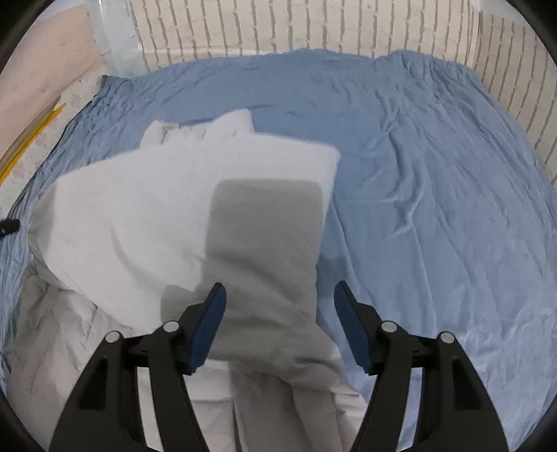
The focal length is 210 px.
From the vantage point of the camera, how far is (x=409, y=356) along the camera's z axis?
0.173 feet

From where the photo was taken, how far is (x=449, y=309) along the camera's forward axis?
177mm

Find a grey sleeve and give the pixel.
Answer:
(264,243)

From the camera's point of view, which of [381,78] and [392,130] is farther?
[381,78]

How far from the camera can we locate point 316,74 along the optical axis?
0.549 metres

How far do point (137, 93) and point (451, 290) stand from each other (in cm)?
117.8

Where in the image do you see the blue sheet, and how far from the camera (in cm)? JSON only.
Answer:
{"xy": [434, 191], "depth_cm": 26.8}

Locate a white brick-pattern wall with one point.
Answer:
(313,27)

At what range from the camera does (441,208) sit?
251 millimetres

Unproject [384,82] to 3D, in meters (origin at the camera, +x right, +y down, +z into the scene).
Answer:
(0.340, -0.480, 0.526)

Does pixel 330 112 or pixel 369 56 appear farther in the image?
pixel 369 56

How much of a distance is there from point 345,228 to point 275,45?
1.028 meters

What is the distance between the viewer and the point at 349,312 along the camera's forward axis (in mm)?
89

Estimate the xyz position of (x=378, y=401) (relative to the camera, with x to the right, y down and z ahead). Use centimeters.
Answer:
(2.6, 4.6, 3.9)

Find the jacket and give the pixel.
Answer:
(146,216)

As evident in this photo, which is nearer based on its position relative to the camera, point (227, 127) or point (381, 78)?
point (227, 127)

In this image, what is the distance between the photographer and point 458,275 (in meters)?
0.196

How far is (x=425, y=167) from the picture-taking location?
29.6 centimetres

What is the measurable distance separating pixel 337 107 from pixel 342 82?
0.202m

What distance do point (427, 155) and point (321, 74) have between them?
45.3cm

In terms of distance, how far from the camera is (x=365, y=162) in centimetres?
30.6
